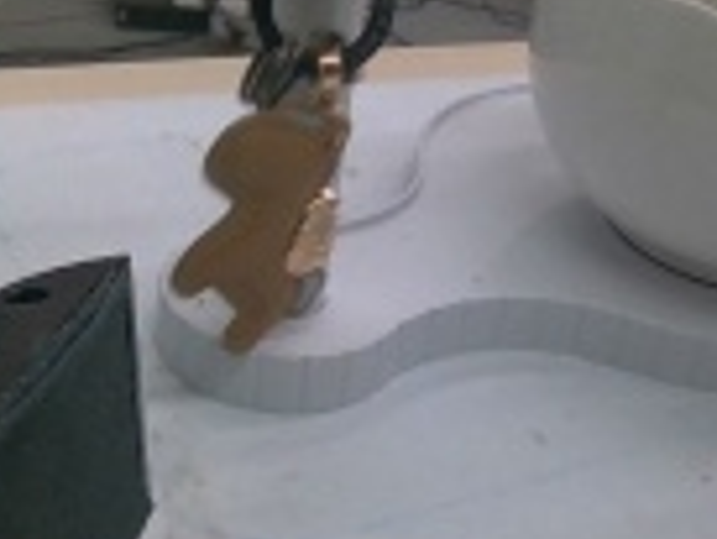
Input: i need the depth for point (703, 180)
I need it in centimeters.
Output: It's about 27.2cm away.
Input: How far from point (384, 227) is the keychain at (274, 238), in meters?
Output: It's about 0.074m.
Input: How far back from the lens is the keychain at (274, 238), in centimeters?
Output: Roughly 24.6cm.
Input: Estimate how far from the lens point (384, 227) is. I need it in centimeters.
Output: The camera is 31.5cm from point (384, 227).
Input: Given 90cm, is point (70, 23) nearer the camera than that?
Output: No
